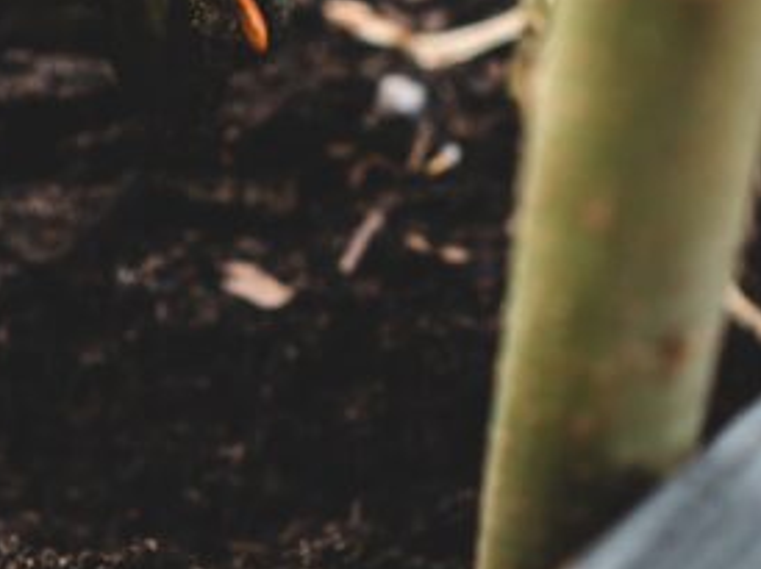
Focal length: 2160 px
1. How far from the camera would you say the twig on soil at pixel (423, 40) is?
around 33.4cm
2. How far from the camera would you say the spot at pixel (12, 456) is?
around 27.2cm
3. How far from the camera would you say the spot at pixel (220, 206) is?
around 29.9cm
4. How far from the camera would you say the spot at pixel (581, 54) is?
around 18.0cm
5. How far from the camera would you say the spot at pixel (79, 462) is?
around 27.1cm
